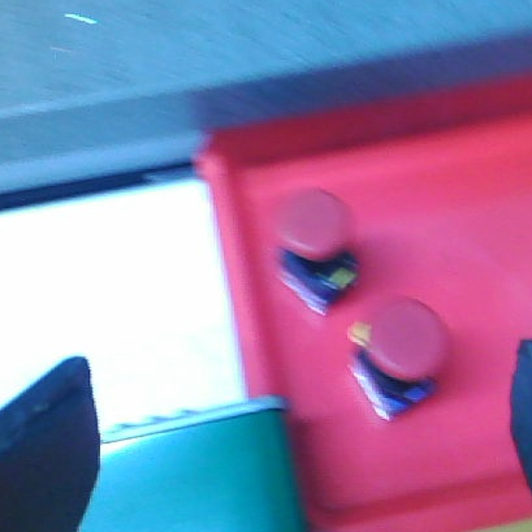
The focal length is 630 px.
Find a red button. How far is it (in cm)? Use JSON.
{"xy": [315, 221], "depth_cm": 32.7}
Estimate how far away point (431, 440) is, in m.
0.344
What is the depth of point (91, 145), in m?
0.370
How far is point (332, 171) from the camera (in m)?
0.430
